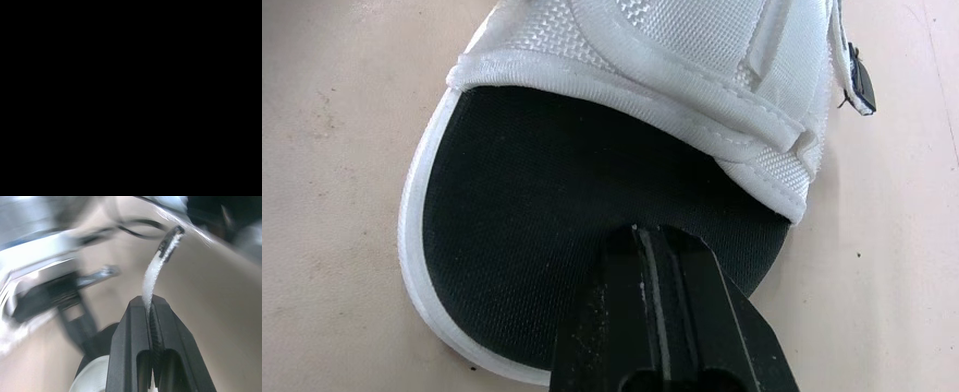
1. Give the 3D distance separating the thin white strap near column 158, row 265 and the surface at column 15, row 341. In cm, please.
31.4
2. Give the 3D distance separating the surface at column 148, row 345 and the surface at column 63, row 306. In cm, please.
11.4
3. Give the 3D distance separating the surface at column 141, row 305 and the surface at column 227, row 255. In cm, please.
15.2
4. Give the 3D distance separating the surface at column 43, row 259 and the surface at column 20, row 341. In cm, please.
25.4
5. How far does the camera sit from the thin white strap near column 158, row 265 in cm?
7.6
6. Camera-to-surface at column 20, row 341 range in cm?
28.5
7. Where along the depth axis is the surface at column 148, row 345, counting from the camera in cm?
5.9
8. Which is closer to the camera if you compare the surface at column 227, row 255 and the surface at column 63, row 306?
surface at column 63, row 306
